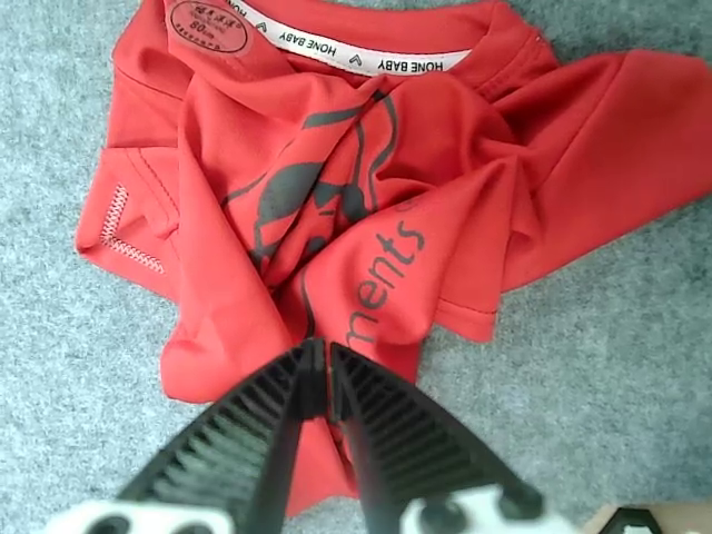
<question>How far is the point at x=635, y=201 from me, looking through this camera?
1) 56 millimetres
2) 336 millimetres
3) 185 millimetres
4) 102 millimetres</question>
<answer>3</answer>
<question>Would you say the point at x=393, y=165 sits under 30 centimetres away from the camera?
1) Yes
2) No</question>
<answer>1</answer>
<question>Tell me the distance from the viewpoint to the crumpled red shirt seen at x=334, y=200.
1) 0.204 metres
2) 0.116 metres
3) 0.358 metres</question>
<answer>1</answer>
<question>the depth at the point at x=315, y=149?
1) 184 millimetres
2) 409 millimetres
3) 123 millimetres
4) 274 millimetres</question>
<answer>1</answer>
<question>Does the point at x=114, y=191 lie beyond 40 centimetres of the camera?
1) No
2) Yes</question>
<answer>1</answer>
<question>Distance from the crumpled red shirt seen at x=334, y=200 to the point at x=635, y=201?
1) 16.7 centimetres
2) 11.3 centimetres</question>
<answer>2</answer>
